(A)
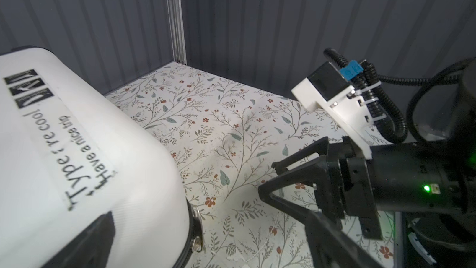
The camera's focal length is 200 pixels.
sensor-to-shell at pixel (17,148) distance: 0.138 m.
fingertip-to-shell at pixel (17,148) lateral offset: Left: 0.133 m.
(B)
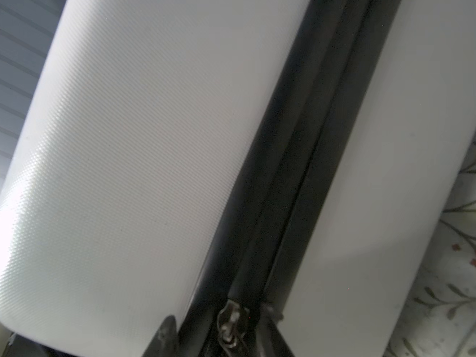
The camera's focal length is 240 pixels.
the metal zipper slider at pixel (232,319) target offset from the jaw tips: Right: 0.006 m, up: 0.005 m, forward: 0.000 m.
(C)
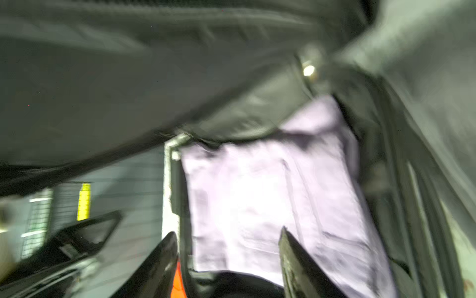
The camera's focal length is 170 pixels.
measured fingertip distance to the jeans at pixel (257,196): 0.205 m.
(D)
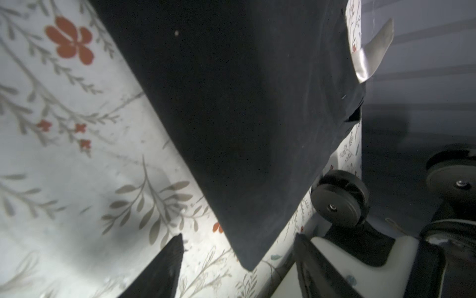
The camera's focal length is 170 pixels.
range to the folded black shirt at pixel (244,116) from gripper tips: 0.070 m.
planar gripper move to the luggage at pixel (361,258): Right: 0.140 m, down: 0.098 m.
